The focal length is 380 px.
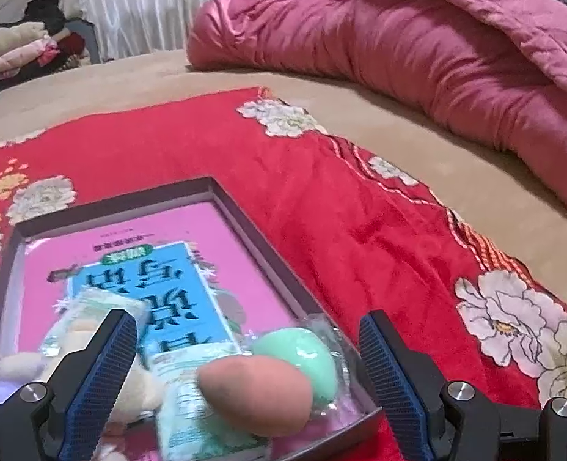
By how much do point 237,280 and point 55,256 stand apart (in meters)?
0.184

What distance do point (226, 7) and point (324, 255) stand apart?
1.008 m

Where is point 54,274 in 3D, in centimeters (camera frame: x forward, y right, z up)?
(29.7, -20.8, -4.3)

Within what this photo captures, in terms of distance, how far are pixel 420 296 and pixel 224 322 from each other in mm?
148

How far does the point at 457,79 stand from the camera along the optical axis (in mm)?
515

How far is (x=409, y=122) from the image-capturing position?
636 millimetres

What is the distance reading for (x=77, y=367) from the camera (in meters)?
0.079

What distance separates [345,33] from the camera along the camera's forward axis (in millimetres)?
779

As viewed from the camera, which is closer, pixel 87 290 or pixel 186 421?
pixel 186 421

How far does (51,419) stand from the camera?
0.203 ft

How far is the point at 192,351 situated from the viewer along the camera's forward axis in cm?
20.6

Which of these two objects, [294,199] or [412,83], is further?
[412,83]

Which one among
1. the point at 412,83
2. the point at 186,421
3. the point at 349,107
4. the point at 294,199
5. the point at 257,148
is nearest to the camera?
the point at 186,421

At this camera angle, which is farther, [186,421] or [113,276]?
[113,276]

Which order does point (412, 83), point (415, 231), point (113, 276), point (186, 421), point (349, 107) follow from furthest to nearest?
1. point (349, 107)
2. point (412, 83)
3. point (415, 231)
4. point (113, 276)
5. point (186, 421)

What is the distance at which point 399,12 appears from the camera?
2.063 ft

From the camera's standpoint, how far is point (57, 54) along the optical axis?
1.554 metres

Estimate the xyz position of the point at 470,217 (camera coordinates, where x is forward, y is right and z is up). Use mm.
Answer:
(373, 203, 12)

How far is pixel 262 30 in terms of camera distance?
97.3 cm

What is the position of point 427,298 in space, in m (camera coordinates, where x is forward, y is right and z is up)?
(0.271, 0.110, -0.052)

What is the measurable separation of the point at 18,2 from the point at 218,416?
3035 mm

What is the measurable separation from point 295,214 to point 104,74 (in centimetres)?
124.9

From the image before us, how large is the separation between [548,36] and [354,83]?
1.880 feet
